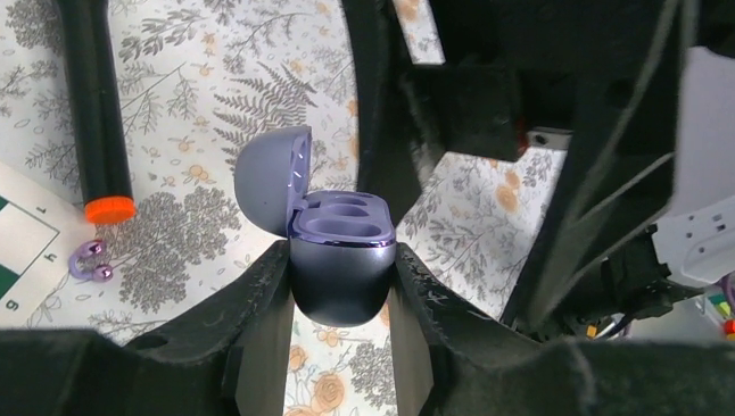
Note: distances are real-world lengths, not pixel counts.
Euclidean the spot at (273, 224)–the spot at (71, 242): 28 cm
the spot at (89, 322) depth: 32 cm
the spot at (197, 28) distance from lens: 47 cm
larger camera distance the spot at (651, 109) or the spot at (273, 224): the spot at (651, 109)
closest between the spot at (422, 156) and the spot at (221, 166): the spot at (422, 156)
